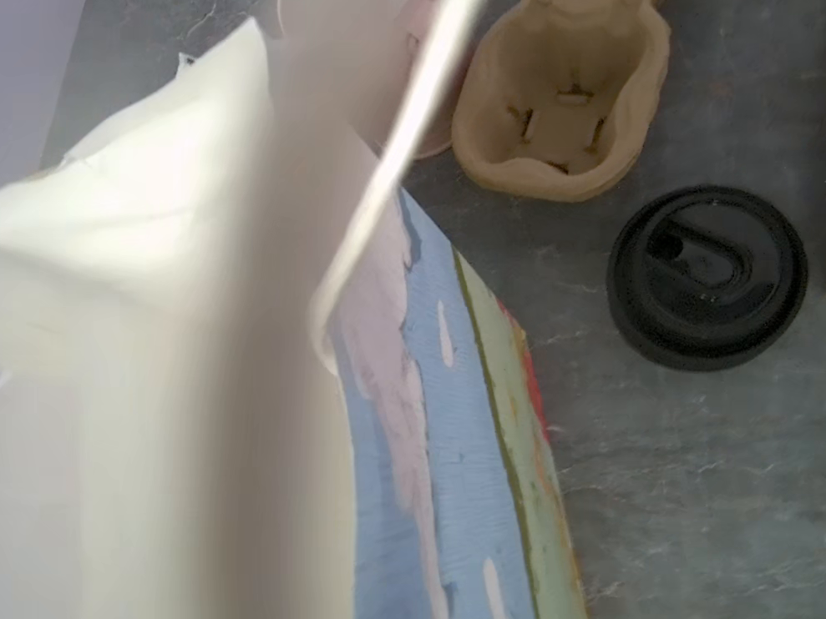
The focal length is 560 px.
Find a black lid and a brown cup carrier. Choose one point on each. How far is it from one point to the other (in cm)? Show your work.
Black lid: at (707, 257), depth ≈ 28.0 cm
Brown cup carrier: at (569, 62), depth ≈ 32.7 cm
Difference across the image ≈ 12.6 cm
Depth difference = 32.7 − 28.0 = 4.7 cm
Total distance = √(difference across the image² + depth difference²) = √(12.6² + 4.7²) = 13.4 cm
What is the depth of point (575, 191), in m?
0.293
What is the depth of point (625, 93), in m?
0.289
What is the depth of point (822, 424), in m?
0.272
